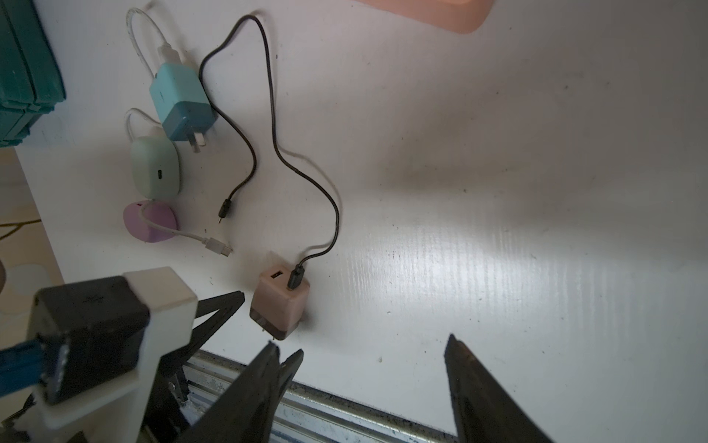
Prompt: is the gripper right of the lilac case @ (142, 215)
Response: yes

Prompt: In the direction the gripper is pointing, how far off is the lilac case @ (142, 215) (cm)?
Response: about 16.9 centimeters

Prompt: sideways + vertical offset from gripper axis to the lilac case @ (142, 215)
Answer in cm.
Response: left: 23.1 centimeters; down: 2.7 centimeters

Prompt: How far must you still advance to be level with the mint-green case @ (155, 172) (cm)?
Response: about 17.1 centimeters

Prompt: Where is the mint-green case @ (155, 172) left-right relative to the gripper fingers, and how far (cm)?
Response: left: 20.3 centimeters

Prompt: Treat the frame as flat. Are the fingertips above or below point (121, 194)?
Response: below

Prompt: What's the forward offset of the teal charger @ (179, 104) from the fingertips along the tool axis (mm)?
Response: about 152 millimeters

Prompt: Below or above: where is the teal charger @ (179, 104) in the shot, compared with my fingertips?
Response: above

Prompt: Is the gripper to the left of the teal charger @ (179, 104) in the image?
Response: no

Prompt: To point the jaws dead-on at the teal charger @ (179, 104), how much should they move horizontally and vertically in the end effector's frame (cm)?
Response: left: 14.7 centimeters; up: 7.5 centimeters

